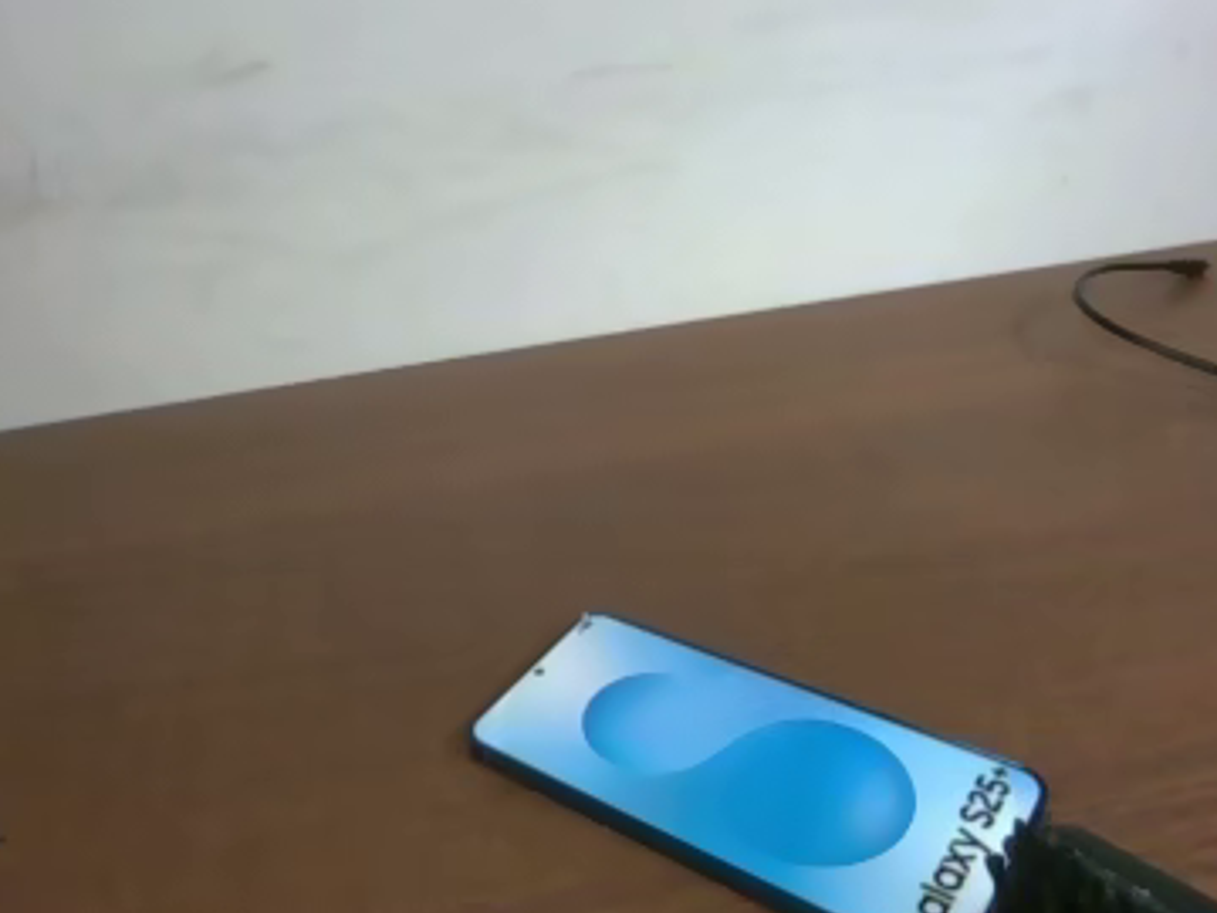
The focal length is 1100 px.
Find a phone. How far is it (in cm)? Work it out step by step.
Location: (806, 799)
Edges: (534, 663), (991, 883)
Span in the image = sqrt((991 - 534)^2 + (883 - 663)^2) = 507 px
Physical span ≈ 15.5 cm
Distance from the camera = focal length * physical span / span in the image = 1100 * 15.5 / 507 = 33.6 cm
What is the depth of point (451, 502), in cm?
49.0
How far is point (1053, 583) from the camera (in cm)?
39.6
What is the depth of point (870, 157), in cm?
60.5
